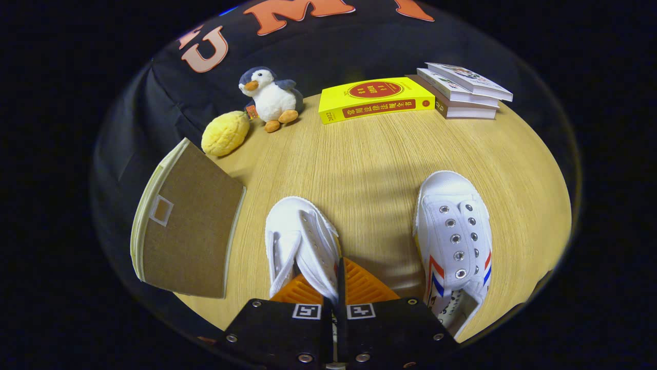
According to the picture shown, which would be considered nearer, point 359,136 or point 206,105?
point 359,136

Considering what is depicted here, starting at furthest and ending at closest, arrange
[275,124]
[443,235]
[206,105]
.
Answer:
[206,105] > [275,124] > [443,235]

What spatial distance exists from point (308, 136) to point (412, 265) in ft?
1.081

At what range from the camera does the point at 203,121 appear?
0.673 metres

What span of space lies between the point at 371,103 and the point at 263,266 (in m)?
0.395

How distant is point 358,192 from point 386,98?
24.3 centimetres

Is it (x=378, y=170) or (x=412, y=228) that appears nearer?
(x=412, y=228)

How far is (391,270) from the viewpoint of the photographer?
163 millimetres

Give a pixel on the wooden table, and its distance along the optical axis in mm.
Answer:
(369,164), 254 mm

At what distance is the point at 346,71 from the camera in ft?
1.466

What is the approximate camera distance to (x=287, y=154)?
332 mm

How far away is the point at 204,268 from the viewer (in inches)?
6.78

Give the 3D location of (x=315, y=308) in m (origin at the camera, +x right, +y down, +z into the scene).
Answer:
(-0.009, 0.067, 0.065)

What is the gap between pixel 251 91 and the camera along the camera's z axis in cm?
31.8

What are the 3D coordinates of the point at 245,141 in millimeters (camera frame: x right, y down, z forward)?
(-272, -177, 446)

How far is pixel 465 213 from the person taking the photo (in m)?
0.120

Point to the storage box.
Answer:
(188, 226)

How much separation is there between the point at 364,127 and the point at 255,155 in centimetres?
26.4

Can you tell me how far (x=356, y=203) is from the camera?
225 mm
